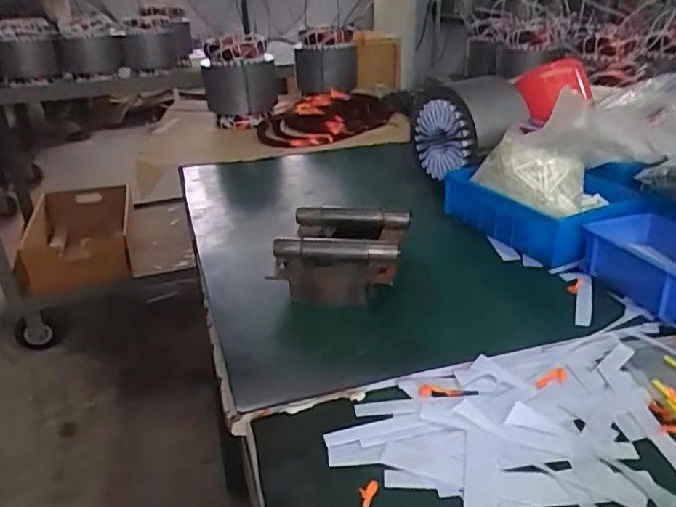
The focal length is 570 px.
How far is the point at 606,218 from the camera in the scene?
636mm

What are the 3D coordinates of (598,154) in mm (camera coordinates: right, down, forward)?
(326, -124, 717)

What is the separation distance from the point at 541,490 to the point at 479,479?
4.1 centimetres

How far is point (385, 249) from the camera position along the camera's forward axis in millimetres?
601

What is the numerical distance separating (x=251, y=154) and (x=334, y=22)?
18.58 inches

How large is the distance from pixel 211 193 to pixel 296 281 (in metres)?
0.406

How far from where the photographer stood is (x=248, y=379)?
1.589 ft

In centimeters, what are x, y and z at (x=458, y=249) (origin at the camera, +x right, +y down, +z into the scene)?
(15.4, -0.5, 73.5)

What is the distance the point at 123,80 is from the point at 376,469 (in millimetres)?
1538

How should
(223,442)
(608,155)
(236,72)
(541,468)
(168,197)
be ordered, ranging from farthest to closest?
(168,197), (223,442), (236,72), (608,155), (541,468)

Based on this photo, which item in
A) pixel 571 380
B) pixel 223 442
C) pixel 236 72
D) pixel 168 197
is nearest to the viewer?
pixel 571 380

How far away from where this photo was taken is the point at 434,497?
385 millimetres

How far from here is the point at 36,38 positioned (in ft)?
5.083

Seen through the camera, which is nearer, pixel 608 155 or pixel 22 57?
pixel 608 155

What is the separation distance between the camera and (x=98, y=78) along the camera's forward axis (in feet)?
5.129

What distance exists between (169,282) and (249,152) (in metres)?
1.060

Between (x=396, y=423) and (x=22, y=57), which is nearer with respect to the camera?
(x=396, y=423)

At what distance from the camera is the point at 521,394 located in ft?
1.524

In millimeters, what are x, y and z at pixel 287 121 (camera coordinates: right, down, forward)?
(-110, -288, 1251)

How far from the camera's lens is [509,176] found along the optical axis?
0.695m

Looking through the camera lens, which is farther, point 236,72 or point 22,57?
point 22,57

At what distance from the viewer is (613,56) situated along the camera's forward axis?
1.212 m

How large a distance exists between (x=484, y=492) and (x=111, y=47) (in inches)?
62.17
